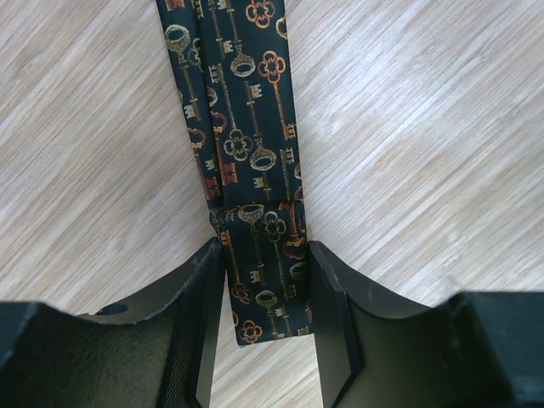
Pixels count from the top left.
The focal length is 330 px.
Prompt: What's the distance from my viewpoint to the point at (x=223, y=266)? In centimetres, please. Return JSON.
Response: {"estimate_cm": 13.6}

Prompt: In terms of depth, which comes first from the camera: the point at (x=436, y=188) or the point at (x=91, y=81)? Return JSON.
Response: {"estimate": "point at (x=91, y=81)"}

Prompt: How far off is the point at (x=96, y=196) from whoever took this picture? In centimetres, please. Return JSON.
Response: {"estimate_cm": 14.3}

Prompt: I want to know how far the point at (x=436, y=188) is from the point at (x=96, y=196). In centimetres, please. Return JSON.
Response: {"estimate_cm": 15.1}

